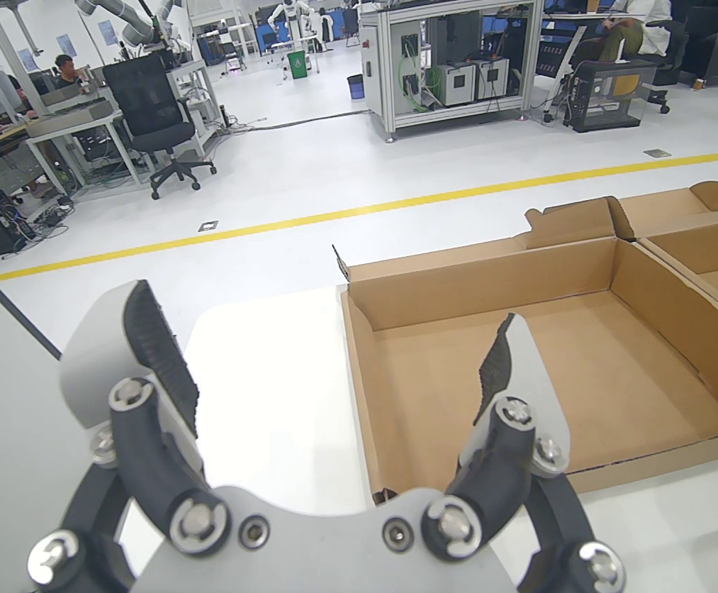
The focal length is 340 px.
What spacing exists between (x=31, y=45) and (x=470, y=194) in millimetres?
4738

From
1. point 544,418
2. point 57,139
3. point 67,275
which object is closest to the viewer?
point 544,418

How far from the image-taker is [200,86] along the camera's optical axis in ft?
11.32

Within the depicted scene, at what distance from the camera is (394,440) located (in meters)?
0.28

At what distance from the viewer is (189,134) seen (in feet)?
8.64

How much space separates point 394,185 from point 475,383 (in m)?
2.18

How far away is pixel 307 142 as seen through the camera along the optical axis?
10.445 ft

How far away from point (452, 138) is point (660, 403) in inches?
114.22

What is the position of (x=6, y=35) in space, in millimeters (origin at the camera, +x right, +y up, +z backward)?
(-3331, 2490, -2595)

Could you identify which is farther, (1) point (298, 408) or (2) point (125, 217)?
(2) point (125, 217)

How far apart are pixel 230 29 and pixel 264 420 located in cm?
690.6

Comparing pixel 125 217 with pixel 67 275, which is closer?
pixel 67 275

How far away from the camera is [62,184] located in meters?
3.15

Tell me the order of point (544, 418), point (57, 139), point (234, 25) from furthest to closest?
point (234, 25)
point (57, 139)
point (544, 418)

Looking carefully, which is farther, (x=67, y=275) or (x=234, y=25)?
(x=234, y=25)

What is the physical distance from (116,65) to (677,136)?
14.067ft

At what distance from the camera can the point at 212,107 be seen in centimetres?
370.1

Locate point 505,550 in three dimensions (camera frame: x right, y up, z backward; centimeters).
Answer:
(10.4, -17.8, -23.9)

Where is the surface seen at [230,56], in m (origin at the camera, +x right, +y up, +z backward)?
(-2.188, 4.131, -5.492)

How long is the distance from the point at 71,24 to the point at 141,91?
1.80 m

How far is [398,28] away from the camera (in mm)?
2547

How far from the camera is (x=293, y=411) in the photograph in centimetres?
35.1

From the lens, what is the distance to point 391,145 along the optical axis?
9.393 ft
